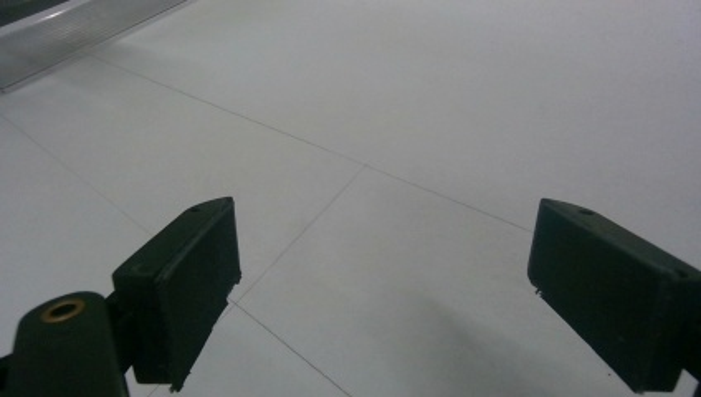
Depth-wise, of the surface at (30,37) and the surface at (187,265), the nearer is the surface at (187,265).
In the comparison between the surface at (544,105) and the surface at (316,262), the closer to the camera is the surface at (316,262).
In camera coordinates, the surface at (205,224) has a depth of 81 mm.
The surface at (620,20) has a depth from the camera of 258 mm.
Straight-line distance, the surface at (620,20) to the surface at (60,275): 384 mm.
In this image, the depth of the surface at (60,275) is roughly 171 mm.
